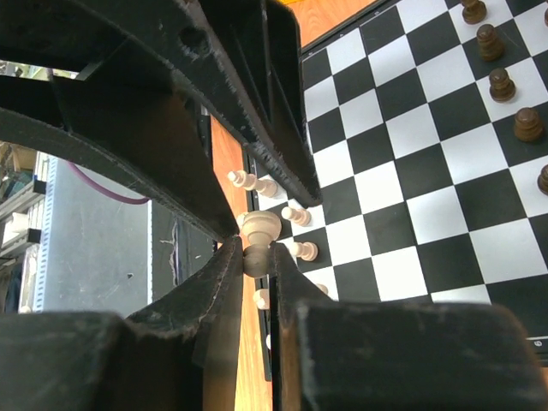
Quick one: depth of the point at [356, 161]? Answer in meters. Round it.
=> I'd estimate 0.32 m.
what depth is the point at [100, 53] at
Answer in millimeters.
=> The depth is 129 mm.
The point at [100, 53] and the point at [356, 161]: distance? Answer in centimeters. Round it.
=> ~23 cm
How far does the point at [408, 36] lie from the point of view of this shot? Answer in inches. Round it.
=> It's 12 in away.
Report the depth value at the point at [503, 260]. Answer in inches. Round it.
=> Depth: 9 in.
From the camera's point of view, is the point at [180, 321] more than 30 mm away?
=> Yes
